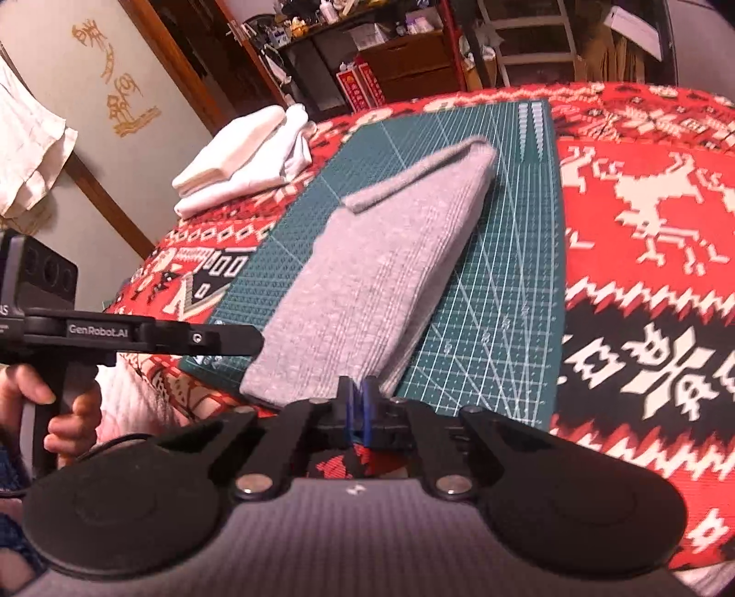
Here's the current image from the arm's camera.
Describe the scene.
A grey knit garment lies folded on a green mat, on top of a red, black and white patterned cloth. A black gripper is in the foreground, and a hand holds another gripper device at the left. White folded cloths and a cluttered area of furniture are in the background.

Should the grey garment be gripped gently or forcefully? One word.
Gently

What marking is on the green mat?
White grid lines

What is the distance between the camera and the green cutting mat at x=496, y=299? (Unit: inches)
Around 7.7 inches

